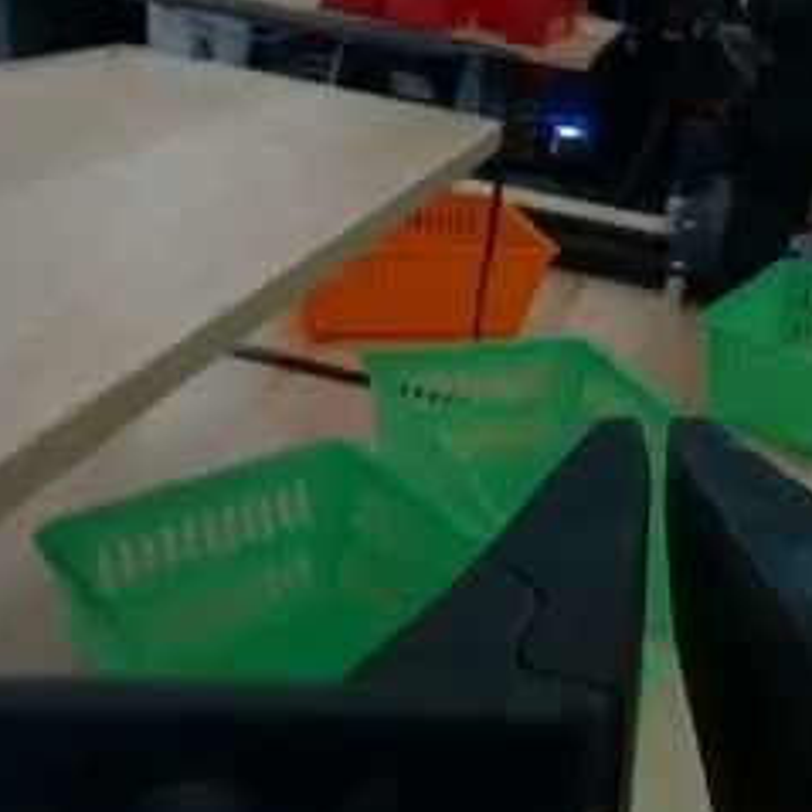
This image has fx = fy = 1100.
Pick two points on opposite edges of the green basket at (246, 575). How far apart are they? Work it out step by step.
Actual span ≈ 11.8 cm
Edge pixels: (69, 635), (454, 524)
Apparent span = √((454 − 69)² + (635 − 524)²) = 401 px
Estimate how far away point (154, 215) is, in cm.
31.8
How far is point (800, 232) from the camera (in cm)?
76.6
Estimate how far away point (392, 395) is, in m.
0.45
